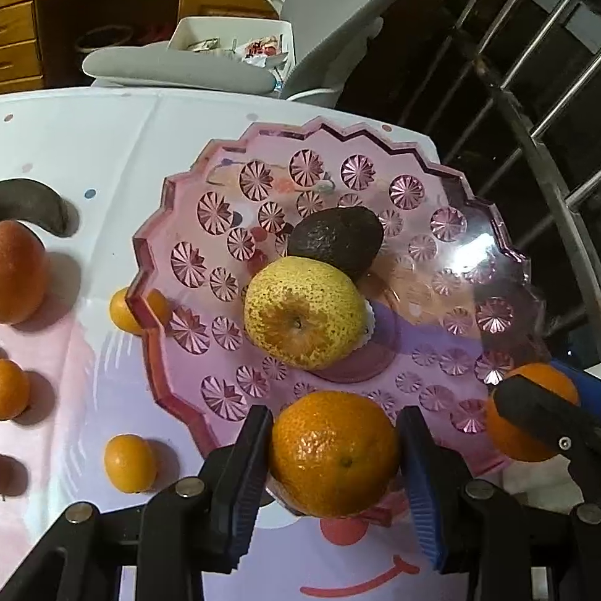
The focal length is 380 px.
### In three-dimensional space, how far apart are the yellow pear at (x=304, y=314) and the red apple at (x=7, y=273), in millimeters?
191

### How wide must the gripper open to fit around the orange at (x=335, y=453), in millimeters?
36

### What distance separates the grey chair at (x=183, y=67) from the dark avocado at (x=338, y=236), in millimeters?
292

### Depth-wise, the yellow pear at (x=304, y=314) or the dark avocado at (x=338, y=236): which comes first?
yellow pear

